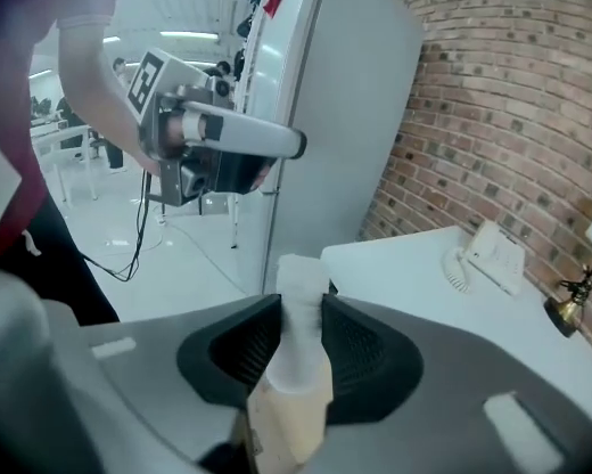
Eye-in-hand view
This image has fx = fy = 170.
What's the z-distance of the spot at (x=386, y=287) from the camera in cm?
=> 22.2 cm
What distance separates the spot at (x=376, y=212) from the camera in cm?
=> 84.8 cm
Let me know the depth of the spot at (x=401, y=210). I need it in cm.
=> 70.8 cm
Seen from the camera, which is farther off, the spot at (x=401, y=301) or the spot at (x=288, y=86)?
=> The spot at (x=288, y=86)
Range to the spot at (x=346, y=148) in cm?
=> 54.2 cm
